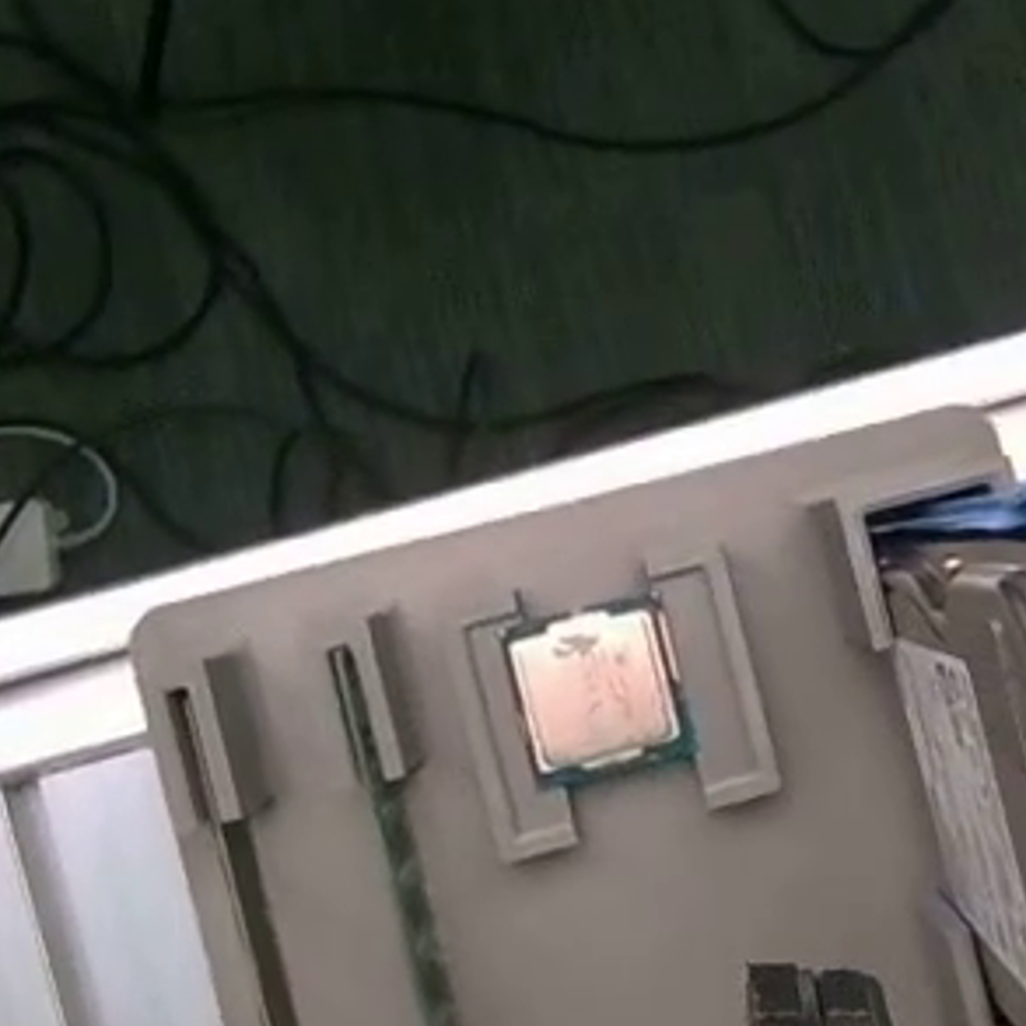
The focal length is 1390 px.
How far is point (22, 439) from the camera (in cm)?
112.6
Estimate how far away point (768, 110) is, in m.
1.143
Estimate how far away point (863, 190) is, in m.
1.145
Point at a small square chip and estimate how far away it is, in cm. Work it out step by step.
Location: (593, 674)
Opposite edges: (580, 615), (614, 769)
Size in the image = √((614 - 580)² + (769 - 615)²) = 158 px
True size ≈ 3.5 cm
Distance from the camera = focal length · true size / size in the image = 1390 · 3.5 / 158 = 30.8 cm
